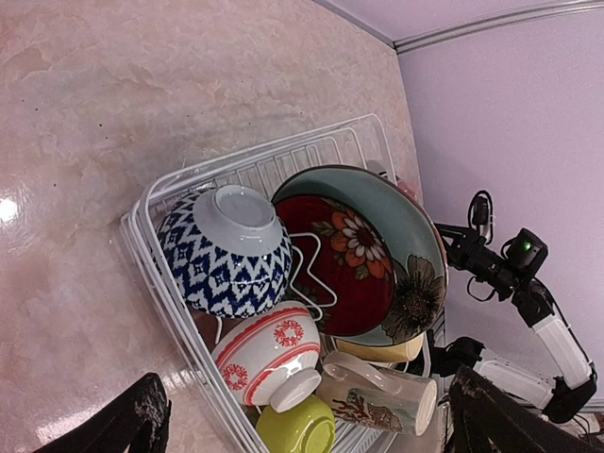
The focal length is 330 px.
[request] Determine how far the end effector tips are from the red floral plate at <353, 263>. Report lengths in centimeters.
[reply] Roughly 21.1 centimetres
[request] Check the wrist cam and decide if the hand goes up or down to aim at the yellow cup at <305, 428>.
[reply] Down
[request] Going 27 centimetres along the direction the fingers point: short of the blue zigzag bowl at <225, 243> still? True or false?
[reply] False
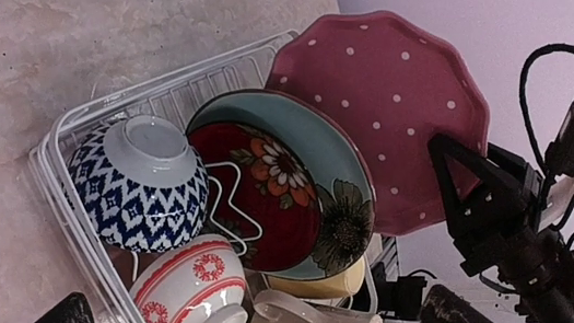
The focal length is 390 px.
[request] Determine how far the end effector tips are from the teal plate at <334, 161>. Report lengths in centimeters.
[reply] Roughly 19.8 centimetres
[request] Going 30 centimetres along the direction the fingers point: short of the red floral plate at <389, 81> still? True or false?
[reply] False
